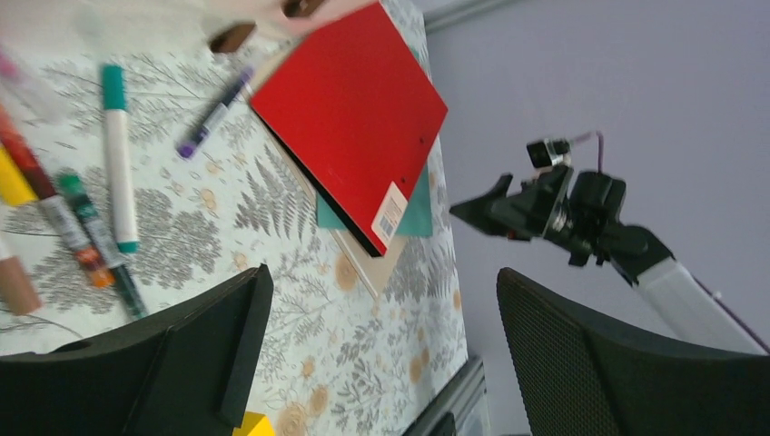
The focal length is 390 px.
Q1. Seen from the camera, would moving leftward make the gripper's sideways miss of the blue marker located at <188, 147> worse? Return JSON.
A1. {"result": "no"}

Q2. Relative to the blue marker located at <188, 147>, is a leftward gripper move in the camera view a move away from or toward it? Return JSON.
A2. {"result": "toward"}

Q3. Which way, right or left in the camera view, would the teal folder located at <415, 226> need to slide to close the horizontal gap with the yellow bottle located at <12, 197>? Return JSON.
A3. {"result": "left"}

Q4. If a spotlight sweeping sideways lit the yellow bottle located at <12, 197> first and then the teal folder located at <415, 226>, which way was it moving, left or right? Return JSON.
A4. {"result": "right"}

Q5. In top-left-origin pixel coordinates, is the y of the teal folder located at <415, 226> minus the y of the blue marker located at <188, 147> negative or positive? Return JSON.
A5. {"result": "positive"}

